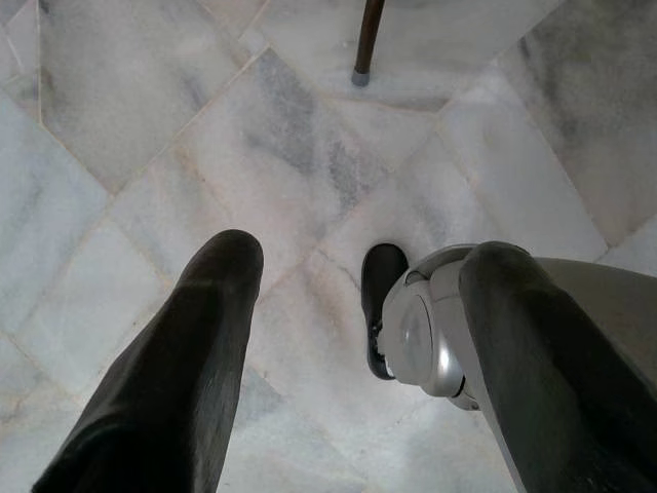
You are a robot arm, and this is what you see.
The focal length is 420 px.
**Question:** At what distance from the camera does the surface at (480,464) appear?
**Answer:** 61.4 centimetres

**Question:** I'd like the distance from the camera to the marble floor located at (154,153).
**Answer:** 64.2 centimetres

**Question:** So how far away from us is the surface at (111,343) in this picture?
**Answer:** 65.8 centimetres

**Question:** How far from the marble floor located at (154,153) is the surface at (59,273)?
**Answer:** 24.7 centimetres

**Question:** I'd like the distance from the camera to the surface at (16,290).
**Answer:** 67.3 centimetres

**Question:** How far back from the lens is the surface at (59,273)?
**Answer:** 66.3 centimetres

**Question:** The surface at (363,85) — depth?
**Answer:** 61.3 centimetres

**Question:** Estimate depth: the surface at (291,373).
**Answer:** 63.6 centimetres

